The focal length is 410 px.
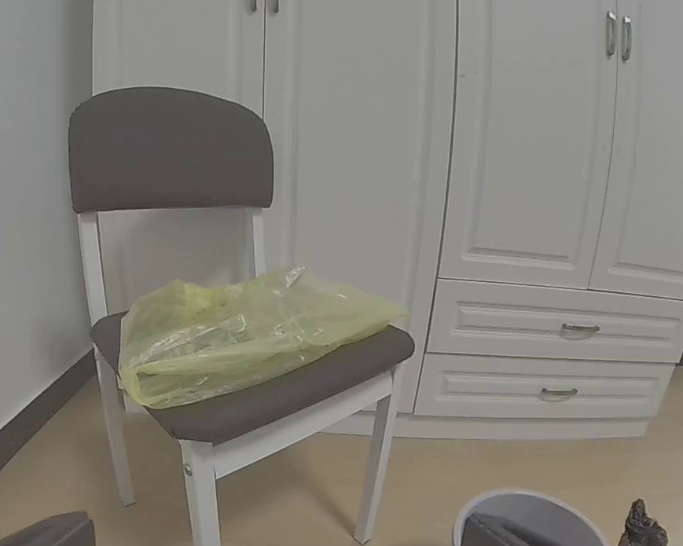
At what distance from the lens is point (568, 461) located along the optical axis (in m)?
0.98

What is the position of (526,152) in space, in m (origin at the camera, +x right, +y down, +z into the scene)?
(0.409, -0.269, 0.870)

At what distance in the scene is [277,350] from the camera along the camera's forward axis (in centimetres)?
41.8

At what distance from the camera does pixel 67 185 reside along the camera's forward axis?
3.311ft

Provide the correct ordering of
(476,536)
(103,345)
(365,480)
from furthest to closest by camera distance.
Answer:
(365,480), (103,345), (476,536)

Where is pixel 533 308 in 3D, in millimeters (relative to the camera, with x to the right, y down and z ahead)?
(465, 77, 955)

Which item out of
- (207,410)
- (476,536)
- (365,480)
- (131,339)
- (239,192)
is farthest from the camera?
(239,192)

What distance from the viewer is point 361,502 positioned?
0.67 meters

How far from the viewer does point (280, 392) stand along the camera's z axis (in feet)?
1.33

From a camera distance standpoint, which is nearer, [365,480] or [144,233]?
[365,480]

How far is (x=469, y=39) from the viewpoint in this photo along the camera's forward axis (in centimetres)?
80.6

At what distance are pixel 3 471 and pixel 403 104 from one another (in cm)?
124.2

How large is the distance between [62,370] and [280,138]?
2.961 ft

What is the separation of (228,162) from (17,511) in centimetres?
84.6

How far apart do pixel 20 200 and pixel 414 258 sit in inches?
38.05

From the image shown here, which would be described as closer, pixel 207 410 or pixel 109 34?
pixel 207 410

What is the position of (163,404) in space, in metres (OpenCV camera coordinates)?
(-0.159, 0.118, 0.333)

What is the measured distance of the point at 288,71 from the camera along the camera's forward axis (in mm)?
808

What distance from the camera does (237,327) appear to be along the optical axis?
1.372ft

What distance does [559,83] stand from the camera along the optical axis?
0.83 metres

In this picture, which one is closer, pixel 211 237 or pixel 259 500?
pixel 259 500

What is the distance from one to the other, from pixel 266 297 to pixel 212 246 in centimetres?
45.5

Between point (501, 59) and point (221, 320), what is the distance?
803 millimetres
